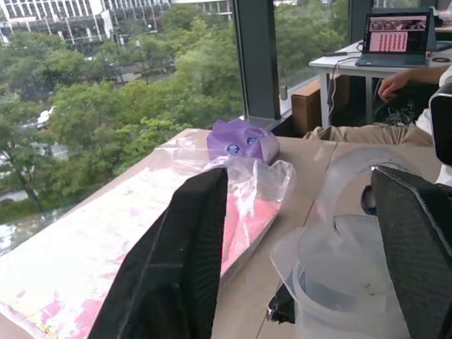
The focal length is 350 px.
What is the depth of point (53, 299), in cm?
34.9
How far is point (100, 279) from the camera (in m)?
0.357
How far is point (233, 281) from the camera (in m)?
0.413
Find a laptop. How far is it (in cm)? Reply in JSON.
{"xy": [396, 36], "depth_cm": 146.1}
